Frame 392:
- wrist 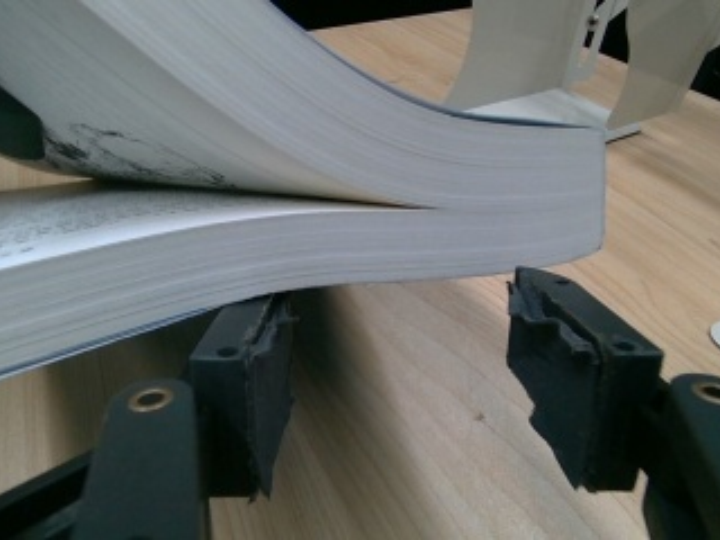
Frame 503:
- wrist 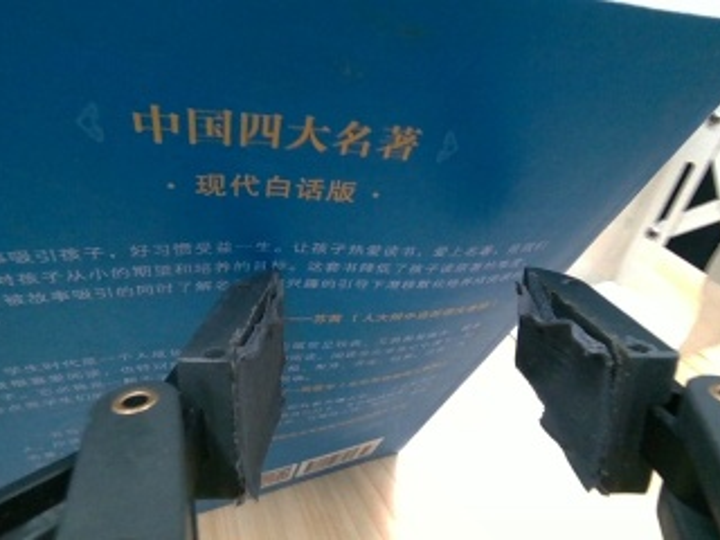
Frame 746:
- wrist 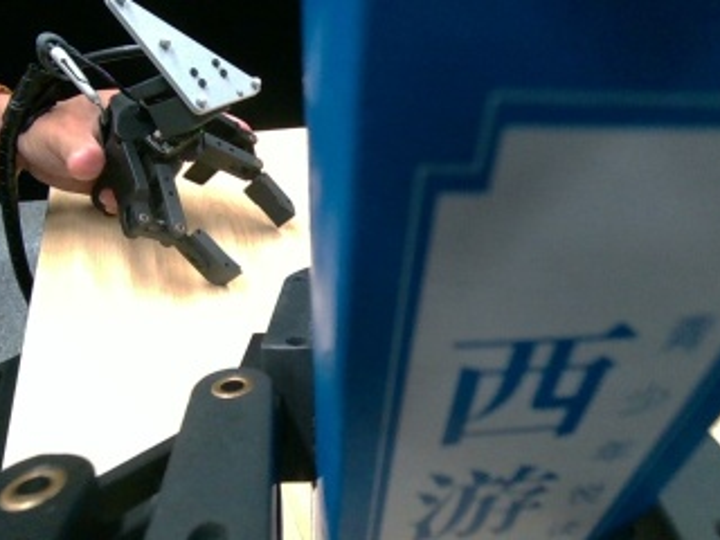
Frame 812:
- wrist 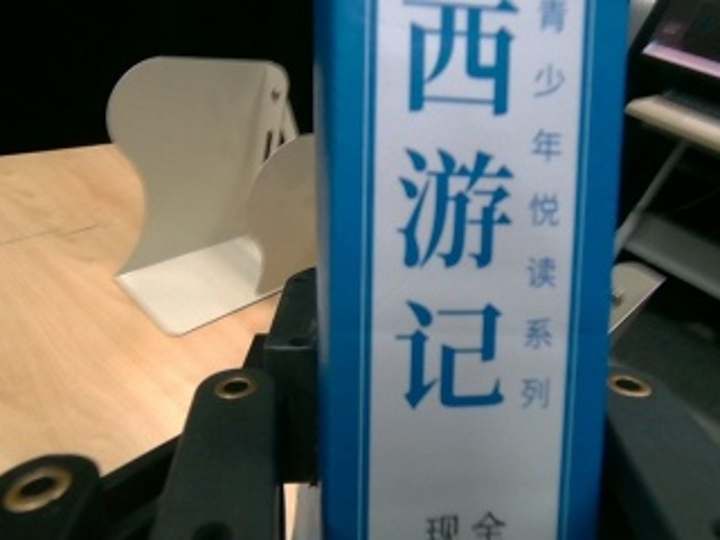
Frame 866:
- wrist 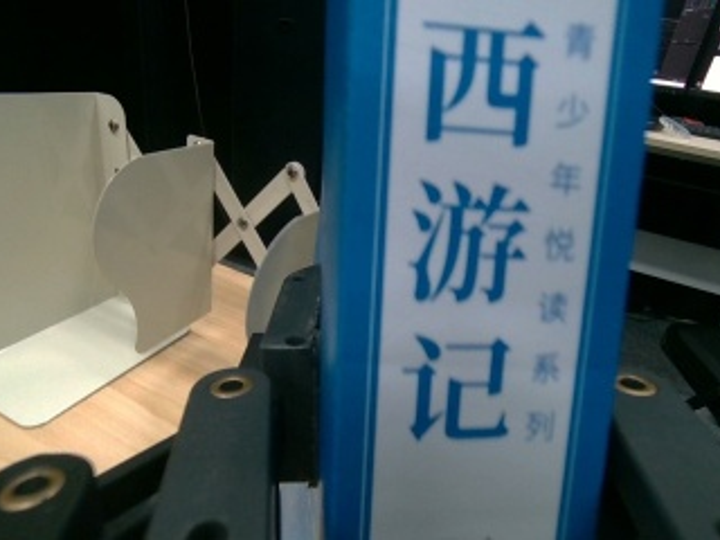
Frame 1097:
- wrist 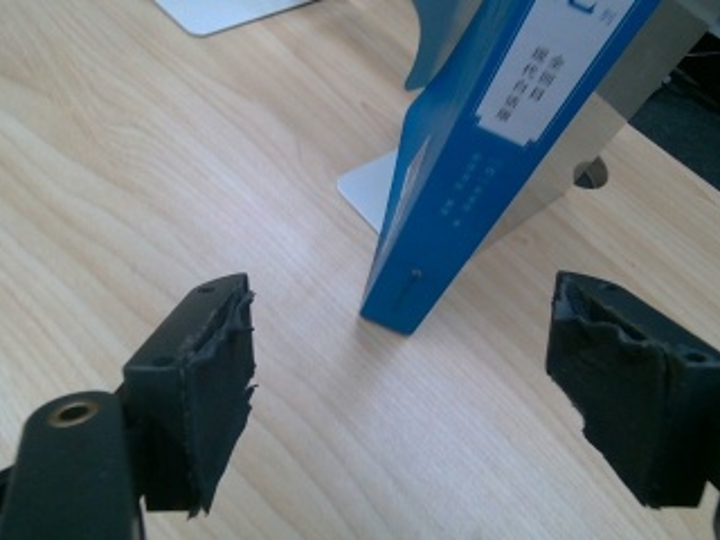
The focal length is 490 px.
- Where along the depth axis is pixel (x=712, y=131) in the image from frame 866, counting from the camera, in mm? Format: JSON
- {"estimate_mm": 1335}
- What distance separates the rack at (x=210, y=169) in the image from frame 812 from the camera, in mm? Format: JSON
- {"estimate_mm": 415}
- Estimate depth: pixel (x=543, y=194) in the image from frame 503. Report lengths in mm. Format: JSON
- {"estimate_mm": 122}
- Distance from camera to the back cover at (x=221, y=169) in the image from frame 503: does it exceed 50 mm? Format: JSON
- {"estimate": true}
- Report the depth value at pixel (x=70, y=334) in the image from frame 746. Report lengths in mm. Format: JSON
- {"estimate_mm": 282}
